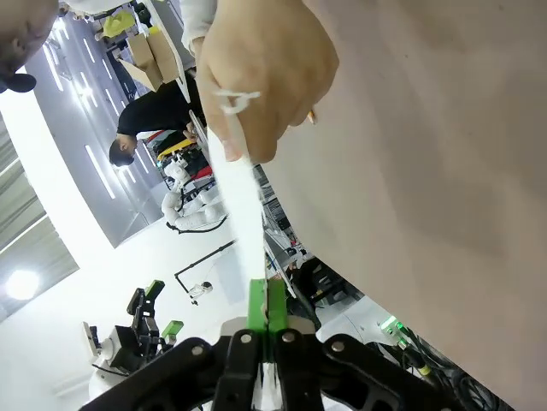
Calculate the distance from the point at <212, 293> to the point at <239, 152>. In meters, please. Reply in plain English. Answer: It's about 3.214 meters.
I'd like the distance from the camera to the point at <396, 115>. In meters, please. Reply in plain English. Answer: About 0.235 meters.
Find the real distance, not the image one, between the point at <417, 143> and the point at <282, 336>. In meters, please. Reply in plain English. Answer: roughly 0.199 meters
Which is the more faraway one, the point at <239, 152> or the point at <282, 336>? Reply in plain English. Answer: My answer is the point at <239, 152>.
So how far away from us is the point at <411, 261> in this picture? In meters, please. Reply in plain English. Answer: 0.339 meters from the camera.
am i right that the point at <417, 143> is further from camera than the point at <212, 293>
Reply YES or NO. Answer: NO.
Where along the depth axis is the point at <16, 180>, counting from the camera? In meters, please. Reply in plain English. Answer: The camera is 2.934 meters from the point at <16, 180>.
